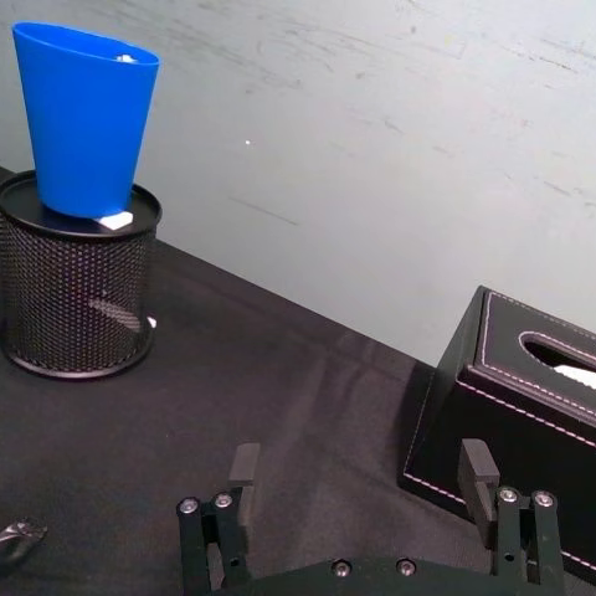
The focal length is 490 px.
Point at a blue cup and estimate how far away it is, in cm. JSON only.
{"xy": [86, 81], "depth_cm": 21.1}
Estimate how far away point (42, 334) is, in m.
0.270
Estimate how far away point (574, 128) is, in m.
0.592
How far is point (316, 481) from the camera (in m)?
0.282
